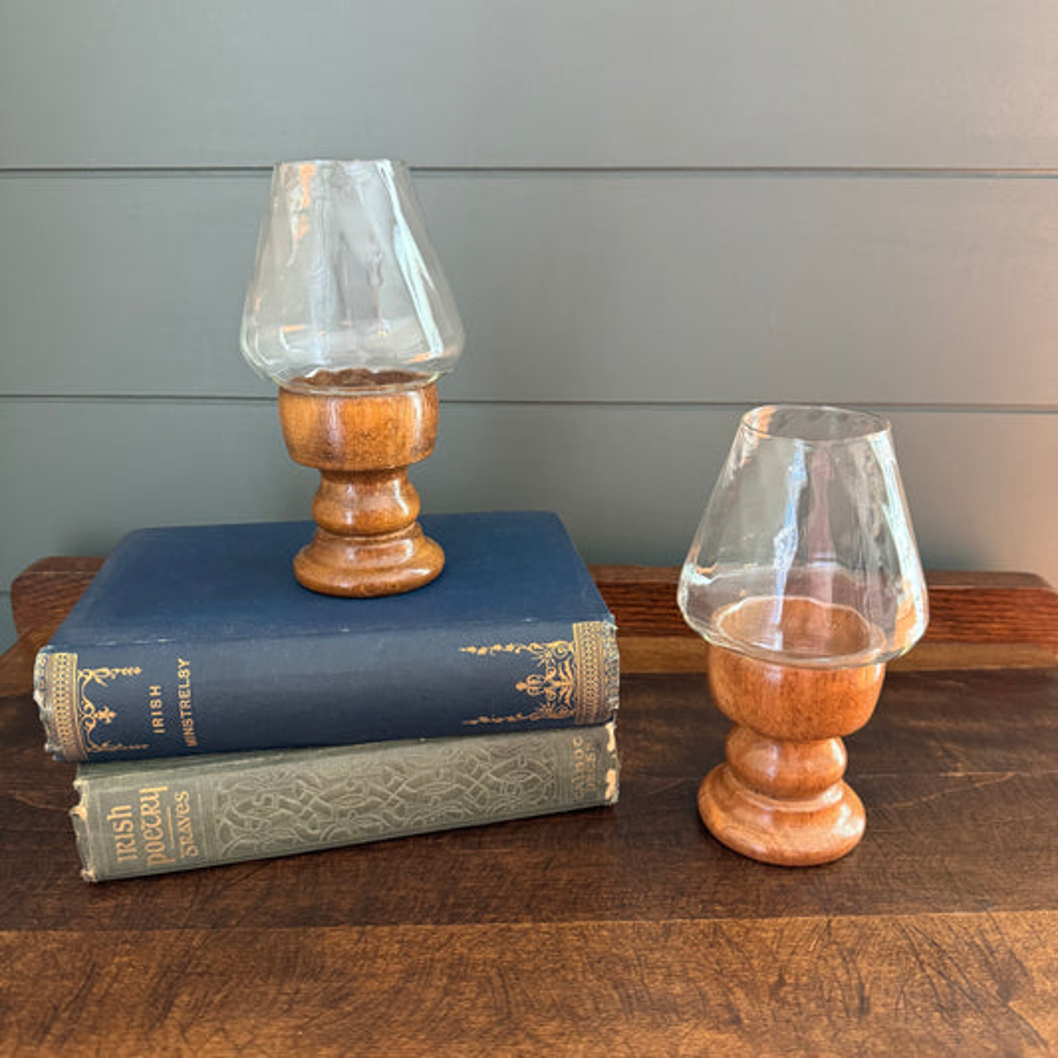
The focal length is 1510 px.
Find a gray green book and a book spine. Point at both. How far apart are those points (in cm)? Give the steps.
Gray green book: pixel (330, 794), depth ≈ 50.4 cm
Book spine: pixel (324, 689), depth ≈ 49.6 cm
Difference across the image ≈ 3.6 cm
Depth difference = 50.4 − 49.6 = 0.8 cm
Distance = √(difference across the image² + depth difference²) = √(3.6² + 0.8²) = 3.7 cm
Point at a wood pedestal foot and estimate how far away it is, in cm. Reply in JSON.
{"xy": [364, 489], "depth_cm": 52.9}
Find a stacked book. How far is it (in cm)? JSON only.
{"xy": [326, 695], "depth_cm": 49.7}
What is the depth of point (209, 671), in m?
0.492
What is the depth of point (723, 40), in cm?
60.0
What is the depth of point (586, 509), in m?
0.673
